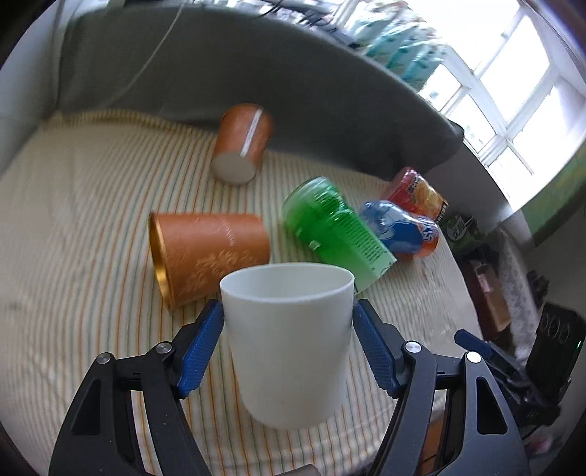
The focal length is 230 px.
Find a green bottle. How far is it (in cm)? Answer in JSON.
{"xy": [316, 212], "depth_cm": 21.2}
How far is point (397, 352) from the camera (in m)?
0.070
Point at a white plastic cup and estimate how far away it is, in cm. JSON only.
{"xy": [288, 314], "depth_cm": 8.7}
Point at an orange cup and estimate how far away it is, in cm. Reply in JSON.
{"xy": [194, 250], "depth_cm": 13.2}
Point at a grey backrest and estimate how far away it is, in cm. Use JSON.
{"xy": [338, 108], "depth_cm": 33.2}
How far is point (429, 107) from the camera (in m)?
0.330
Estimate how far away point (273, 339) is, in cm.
9.0
